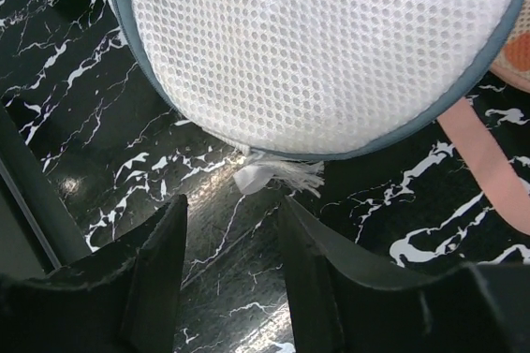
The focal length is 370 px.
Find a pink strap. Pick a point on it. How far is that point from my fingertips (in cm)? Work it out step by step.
Where the fingertips would meet: pixel (229, 204), depth ~ 14.9 cm
Pink strap: pixel (475, 142), depth ~ 23.2 cm
Ahead = object depth - fingertip depth = 23.2 - 14.9 = 8.3 cm
Right of the fingertips ~ 15.6 cm
Down from the fingertips ~ -2.8 cm
Straight-line distance = sqrt(ahead**2 + right**2 + down**2) = sqrt(8.3**2 + 15.6**2 + (-2.8)**2) = 17.9 cm
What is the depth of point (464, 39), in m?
0.127
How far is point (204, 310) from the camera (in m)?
0.259
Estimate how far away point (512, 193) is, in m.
0.221
